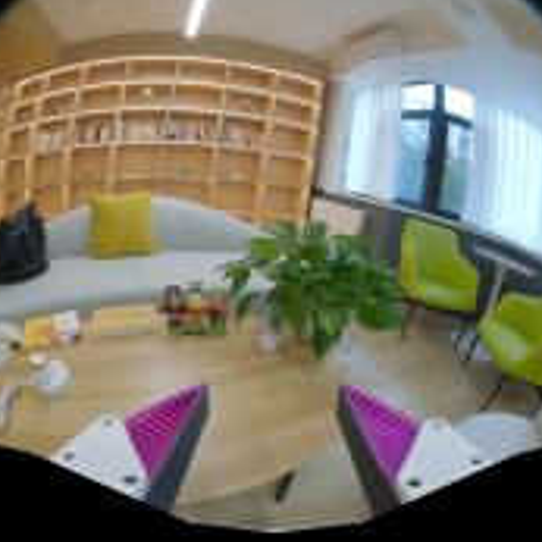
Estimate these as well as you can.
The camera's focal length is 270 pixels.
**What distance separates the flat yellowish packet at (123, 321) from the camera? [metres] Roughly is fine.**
0.7 m.

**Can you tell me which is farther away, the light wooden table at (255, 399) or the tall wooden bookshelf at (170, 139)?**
The tall wooden bookshelf.

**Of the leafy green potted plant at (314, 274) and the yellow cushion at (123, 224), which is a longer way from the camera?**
The yellow cushion.

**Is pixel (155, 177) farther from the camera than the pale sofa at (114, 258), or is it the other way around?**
Pixel (155, 177).

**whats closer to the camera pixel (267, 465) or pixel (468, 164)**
Pixel (267, 465).

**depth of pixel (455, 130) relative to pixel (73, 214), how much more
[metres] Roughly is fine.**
0.9 m.

